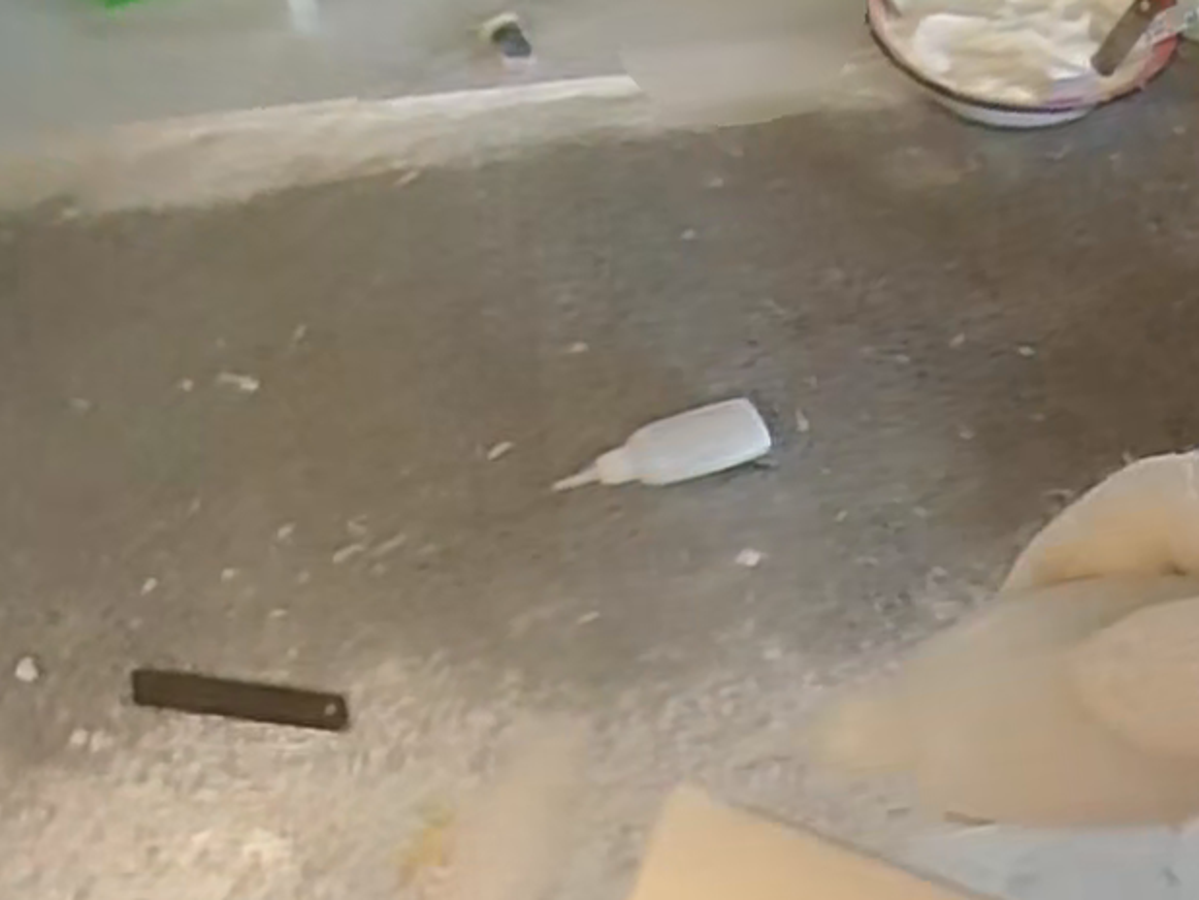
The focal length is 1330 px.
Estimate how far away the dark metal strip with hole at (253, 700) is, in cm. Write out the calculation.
Edge pixels: (132, 684), (348, 716)
Physical size: about 9.2 cm
Size in pixels = sqrt((348 - 132)^2 + (716 - 684)^2) = 218 px
Distance from the camera = focal length * physical size / size in pixels = 1330 * 9.2 / 218 = 56.1 cm
